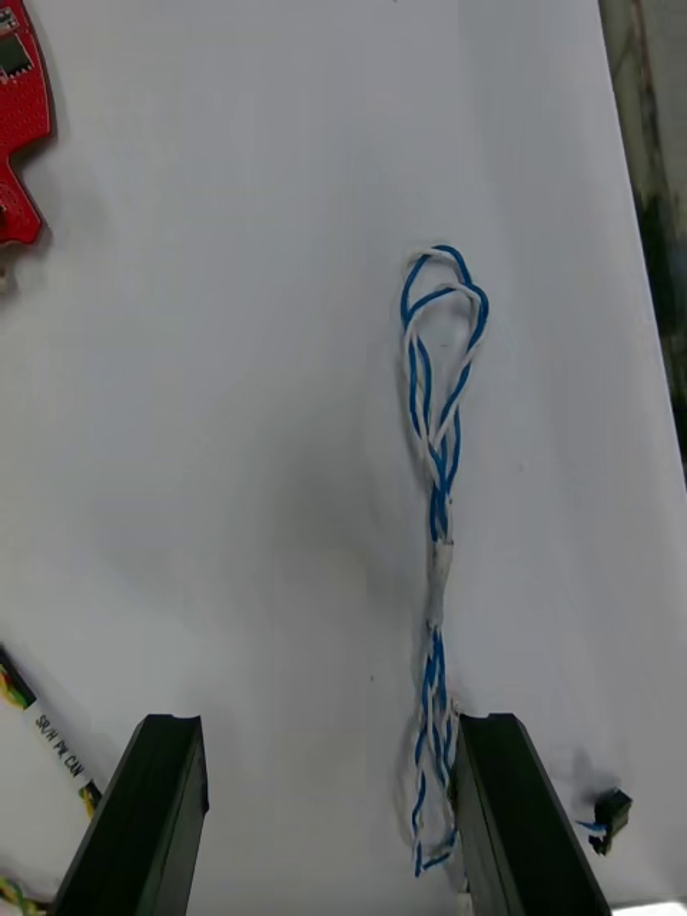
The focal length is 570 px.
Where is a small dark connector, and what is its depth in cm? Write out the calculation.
Position in the image: (614, 809)
Edges: (601, 853), (617, 789)
Span in pixels = √((617 - 601)² + (853 - 789)²) = 66 px
Physical span ≈ 1.6 cm
Depth = focal length · physical span / span in pixels = 570 · 1.6 / 66 = 13.8 cm
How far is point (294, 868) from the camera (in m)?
0.144
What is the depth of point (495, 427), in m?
0.118
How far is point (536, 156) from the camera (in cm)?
10.7
